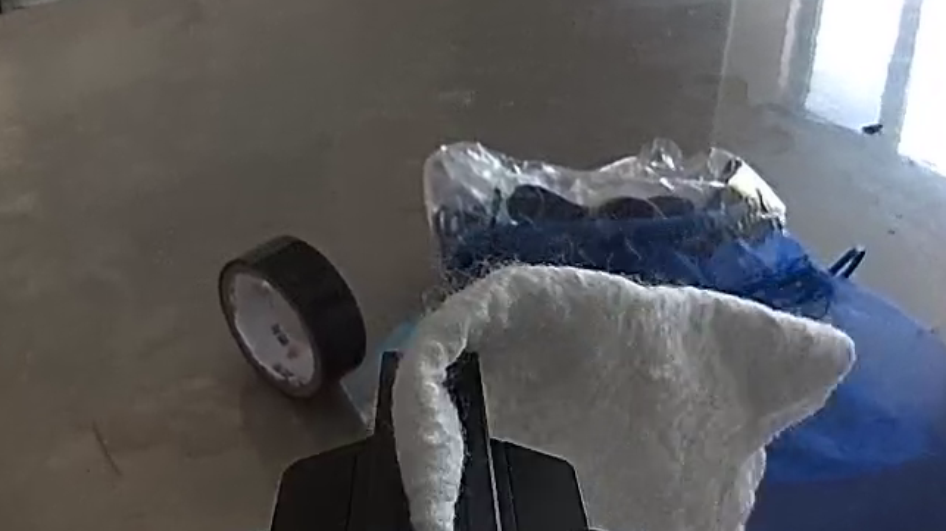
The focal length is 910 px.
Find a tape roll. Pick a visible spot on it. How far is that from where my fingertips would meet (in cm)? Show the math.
Where the fingertips would meet: pixel (417, 404), depth ≈ 13.1 cm
Tape roll: pixel (294, 322), depth ≈ 25.4 cm
Forward = object depth − fingertip depth = 25.4 − 13.1 = 12.3 cm
Right of the fingertips ≈ -3.5 cm
Down from the fingertips ≈ 0.9 cm
Total distance = √(forward² + right² + down²) = √(12.3² + (-3.5)² + 0.9²) = 12.8 cm
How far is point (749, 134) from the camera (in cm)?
44.0
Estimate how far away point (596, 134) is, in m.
0.441
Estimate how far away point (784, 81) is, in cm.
50.3
